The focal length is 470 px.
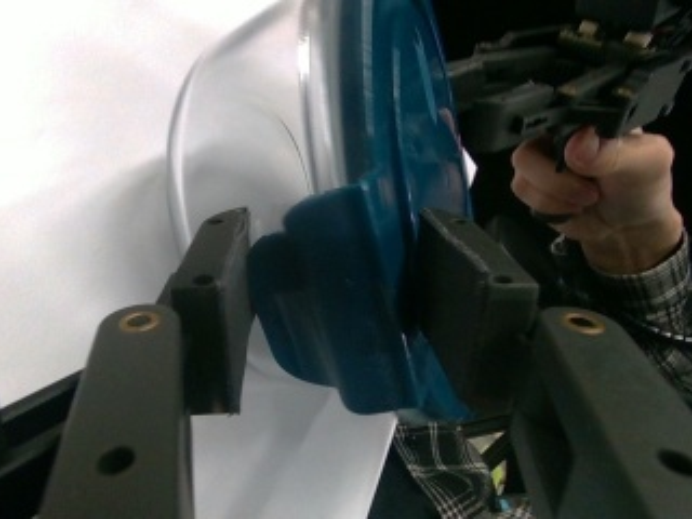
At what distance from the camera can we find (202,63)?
218 millimetres

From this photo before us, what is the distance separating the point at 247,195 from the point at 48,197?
89 mm

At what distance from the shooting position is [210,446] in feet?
0.459

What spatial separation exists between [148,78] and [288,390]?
14.0 cm

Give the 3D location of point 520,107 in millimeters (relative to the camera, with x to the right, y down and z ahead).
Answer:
(73, -65, 206)

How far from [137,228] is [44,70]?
62mm

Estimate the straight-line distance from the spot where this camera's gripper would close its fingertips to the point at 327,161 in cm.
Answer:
2.6

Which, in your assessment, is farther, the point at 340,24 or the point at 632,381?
the point at 340,24

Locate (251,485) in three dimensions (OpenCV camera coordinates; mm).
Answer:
(-30, 72, 146)

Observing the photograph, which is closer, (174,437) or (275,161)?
(174,437)

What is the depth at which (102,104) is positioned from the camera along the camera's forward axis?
163 millimetres

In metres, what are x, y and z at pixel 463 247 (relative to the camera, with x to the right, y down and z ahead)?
(0.022, -0.002, 0.093)

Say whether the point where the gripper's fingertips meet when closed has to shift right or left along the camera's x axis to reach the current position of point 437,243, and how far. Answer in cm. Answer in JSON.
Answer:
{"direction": "right", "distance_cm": 2.0}

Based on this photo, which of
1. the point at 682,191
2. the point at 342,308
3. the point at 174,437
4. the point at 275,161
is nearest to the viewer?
the point at 174,437

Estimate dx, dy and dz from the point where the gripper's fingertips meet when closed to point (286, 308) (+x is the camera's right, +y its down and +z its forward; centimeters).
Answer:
(-1.5, 1.0, 0.6)

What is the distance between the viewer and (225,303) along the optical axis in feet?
0.268

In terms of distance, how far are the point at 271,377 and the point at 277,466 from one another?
0.031m

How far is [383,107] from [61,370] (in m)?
0.106

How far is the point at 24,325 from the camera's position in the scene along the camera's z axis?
112mm

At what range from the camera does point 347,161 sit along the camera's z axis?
10.9 centimetres

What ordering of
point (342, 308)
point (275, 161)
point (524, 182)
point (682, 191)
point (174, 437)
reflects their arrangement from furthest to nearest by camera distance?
point (682, 191) → point (524, 182) → point (275, 161) → point (342, 308) → point (174, 437)

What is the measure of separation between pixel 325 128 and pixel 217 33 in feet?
0.574

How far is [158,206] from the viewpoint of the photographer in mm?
164

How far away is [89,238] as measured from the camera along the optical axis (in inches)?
5.39

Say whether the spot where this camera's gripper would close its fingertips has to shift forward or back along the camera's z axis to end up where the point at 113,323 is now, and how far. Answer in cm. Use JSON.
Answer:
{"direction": "back", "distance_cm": 4.1}

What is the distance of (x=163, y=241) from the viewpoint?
0.159 meters

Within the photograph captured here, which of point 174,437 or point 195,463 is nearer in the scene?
point 174,437
